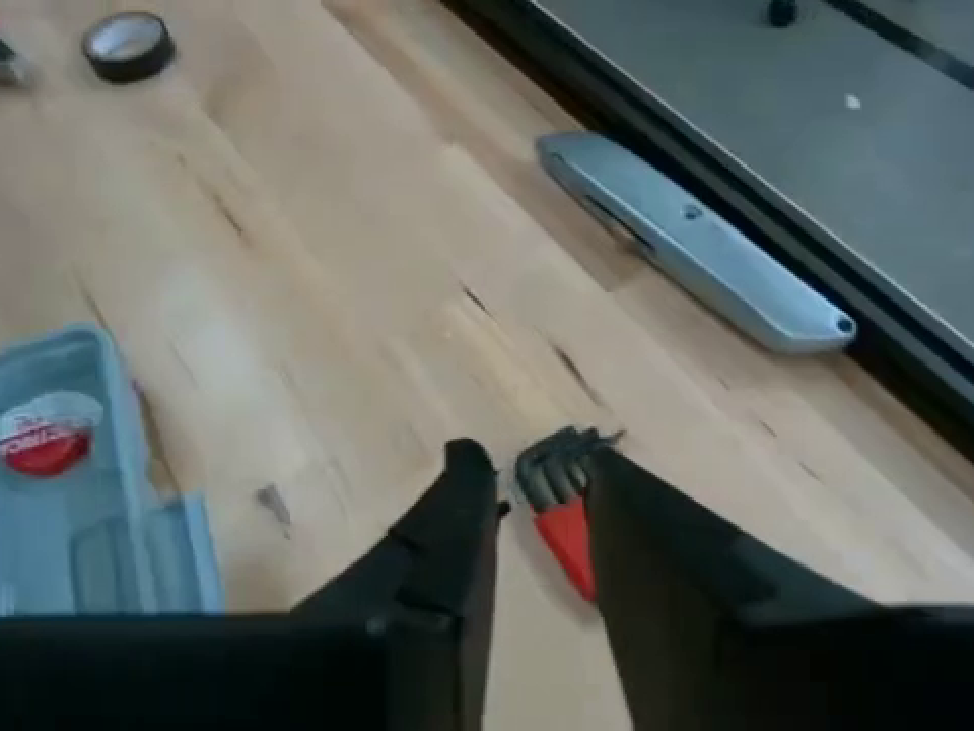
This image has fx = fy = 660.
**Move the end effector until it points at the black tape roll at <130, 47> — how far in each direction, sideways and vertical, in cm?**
left 19.4 centimeters; up 9.1 centimeters

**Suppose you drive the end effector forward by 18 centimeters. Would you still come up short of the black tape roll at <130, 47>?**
yes

